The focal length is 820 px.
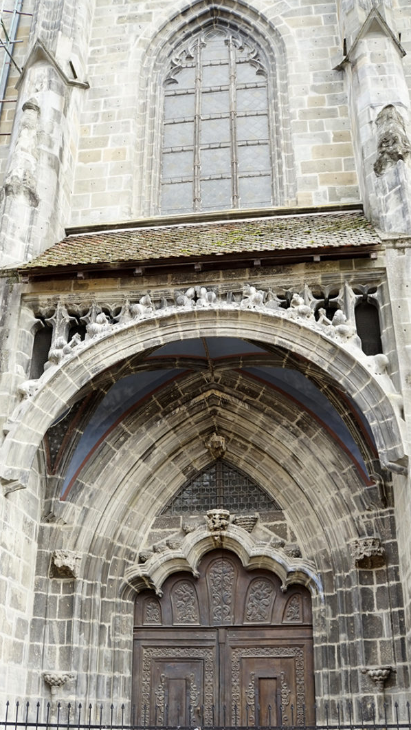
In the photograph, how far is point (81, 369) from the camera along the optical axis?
8.22 metres

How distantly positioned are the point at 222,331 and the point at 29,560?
319 centimetres

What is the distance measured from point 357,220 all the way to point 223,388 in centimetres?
245

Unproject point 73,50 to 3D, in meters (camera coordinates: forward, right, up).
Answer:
(11.80, -1.88, 4.45)

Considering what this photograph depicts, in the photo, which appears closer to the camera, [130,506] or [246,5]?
[130,506]

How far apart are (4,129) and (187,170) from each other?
9.08 feet

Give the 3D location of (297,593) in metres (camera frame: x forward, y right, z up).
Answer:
(9.30, 1.05, -2.61)

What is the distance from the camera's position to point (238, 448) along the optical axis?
9824 mm

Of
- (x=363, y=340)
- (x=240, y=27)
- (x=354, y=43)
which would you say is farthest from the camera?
(x=240, y=27)

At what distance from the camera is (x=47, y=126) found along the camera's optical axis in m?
10.6

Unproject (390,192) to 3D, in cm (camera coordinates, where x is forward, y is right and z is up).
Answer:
(886, 198, 185)

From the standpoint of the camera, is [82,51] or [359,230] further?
[82,51]

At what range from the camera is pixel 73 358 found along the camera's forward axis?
8.23 meters

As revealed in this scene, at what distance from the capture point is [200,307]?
27.3 feet

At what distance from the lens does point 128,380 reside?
950 cm

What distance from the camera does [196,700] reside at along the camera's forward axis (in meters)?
8.92

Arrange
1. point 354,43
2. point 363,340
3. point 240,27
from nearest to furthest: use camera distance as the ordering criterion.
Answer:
point 363,340
point 354,43
point 240,27

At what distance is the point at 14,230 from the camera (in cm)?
934

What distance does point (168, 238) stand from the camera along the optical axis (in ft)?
31.2

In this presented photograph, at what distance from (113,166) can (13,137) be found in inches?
60.3

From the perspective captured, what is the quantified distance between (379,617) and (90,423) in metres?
3.78

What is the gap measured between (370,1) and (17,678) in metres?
9.45
